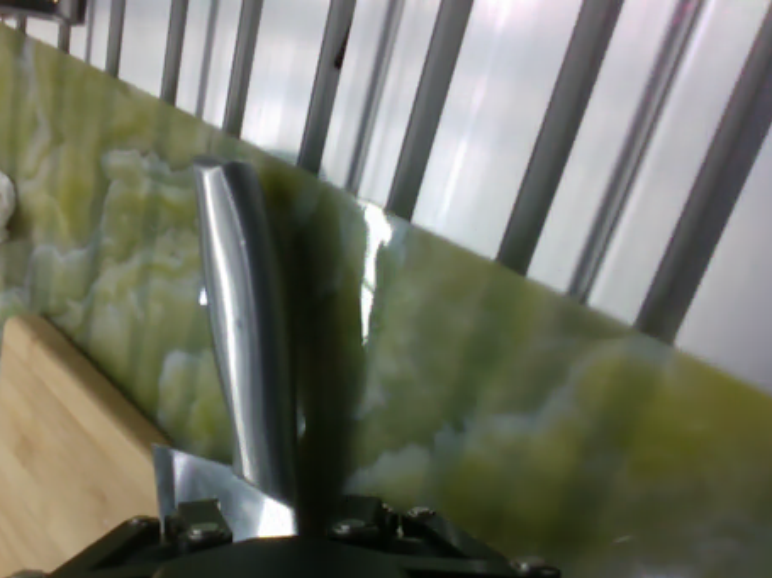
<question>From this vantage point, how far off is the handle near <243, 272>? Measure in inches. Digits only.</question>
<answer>9.8</answer>
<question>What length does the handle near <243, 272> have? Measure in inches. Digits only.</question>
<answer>4.4</answer>
